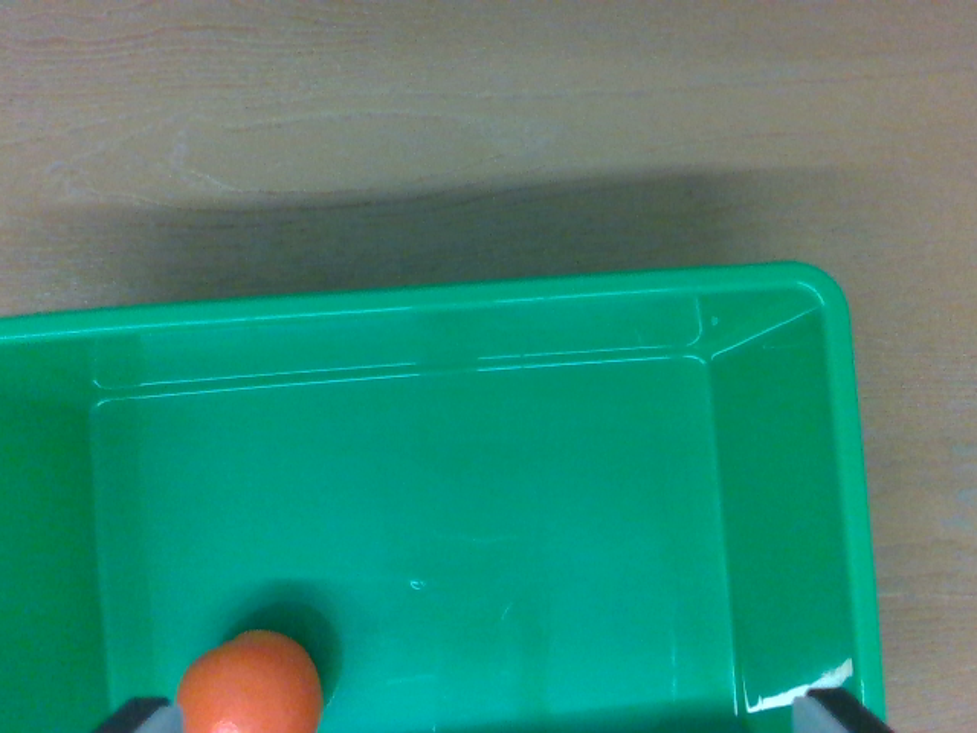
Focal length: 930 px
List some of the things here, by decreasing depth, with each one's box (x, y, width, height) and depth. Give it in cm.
green plastic tray: [0, 266, 884, 467]; 52.4 cm
orange tomato: [177, 631, 147, 102]; 45.4 cm

